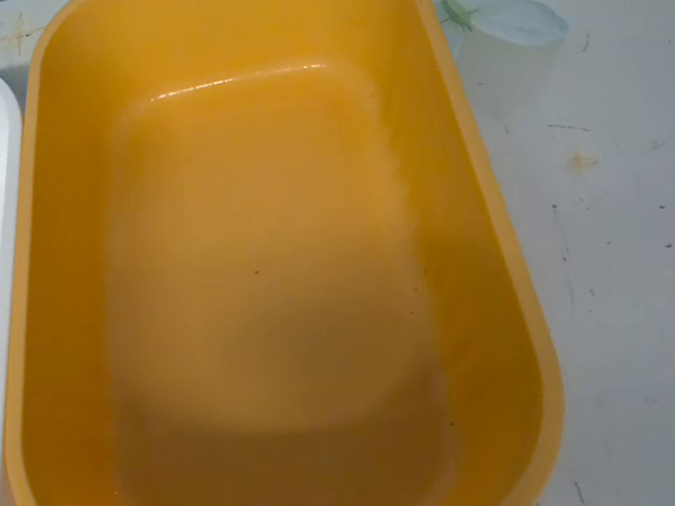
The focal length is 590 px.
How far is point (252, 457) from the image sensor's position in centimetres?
22.3

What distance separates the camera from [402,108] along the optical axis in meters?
0.276

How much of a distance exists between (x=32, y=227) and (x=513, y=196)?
0.206 m

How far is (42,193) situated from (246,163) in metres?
0.105

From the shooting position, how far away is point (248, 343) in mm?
245

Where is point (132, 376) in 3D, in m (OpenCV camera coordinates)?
(-0.086, 0.049, 0.235)

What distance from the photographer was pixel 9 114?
0.224 m

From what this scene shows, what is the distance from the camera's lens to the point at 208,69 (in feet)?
1.001

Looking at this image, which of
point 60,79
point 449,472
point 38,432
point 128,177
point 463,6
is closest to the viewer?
point 38,432

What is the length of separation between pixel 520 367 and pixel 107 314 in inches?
6.42

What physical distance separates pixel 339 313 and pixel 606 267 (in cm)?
11.0

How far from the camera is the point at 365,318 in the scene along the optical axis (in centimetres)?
25.3

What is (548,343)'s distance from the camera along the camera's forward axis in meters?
0.183

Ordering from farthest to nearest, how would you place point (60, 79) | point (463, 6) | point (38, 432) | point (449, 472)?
point (463, 6), point (60, 79), point (449, 472), point (38, 432)

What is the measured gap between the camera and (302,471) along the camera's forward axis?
0.221 metres

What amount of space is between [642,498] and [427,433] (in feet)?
0.242

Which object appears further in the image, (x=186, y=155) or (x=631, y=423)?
(x=186, y=155)

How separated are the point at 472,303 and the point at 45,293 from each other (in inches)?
5.99

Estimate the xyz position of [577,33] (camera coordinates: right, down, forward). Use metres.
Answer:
(0.113, -0.100, 0.337)

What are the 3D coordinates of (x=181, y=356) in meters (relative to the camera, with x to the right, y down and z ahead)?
(-0.066, 0.041, 0.241)

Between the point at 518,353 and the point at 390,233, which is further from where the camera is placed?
the point at 390,233

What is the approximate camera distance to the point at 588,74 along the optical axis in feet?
1.064

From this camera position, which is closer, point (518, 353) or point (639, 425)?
point (518, 353)
